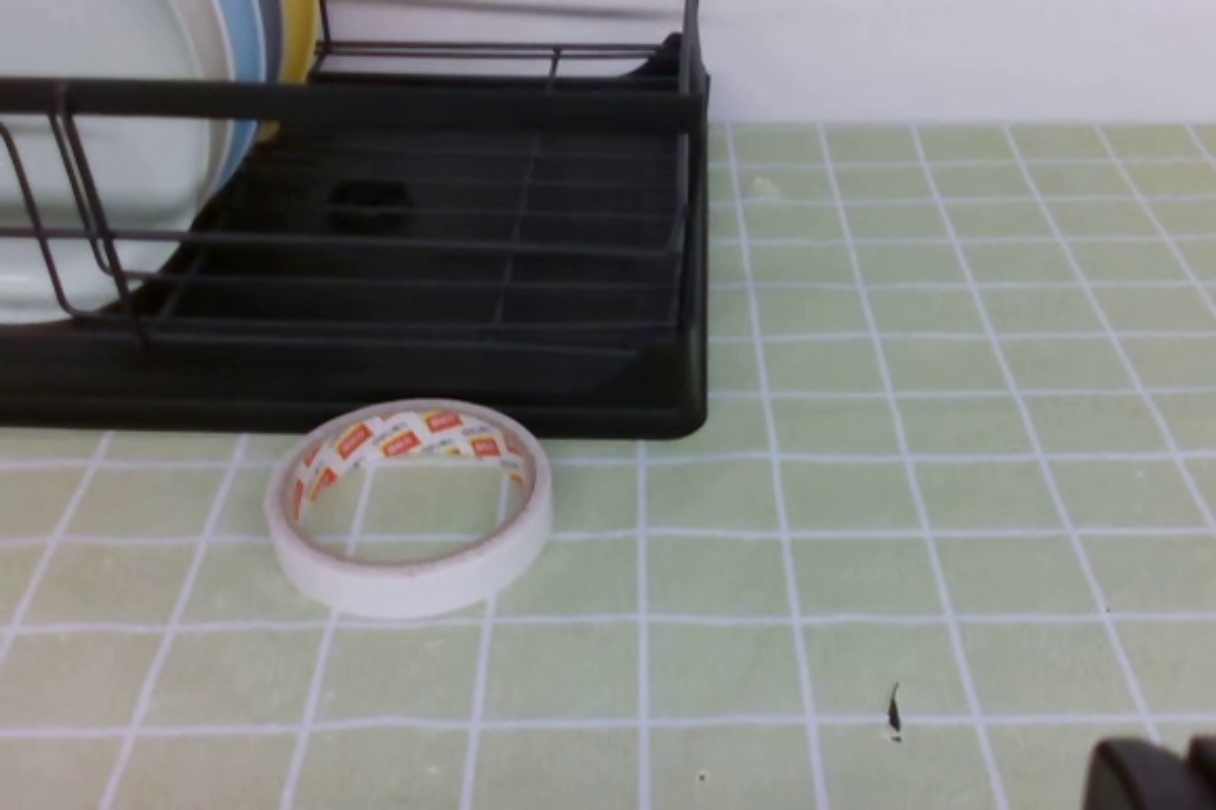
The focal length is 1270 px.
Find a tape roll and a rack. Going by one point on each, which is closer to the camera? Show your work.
Tape roll: at (394, 430), depth ~ 42.9 cm
Rack: at (569, 203), depth ~ 54.2 cm
Comparison: 42.9 < 54.2
Closer to the camera: tape roll
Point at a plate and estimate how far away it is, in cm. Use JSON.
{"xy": [87, 17], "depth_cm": 45.9}
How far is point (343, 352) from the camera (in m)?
0.439
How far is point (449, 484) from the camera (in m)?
0.421
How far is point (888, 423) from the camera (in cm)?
44.9
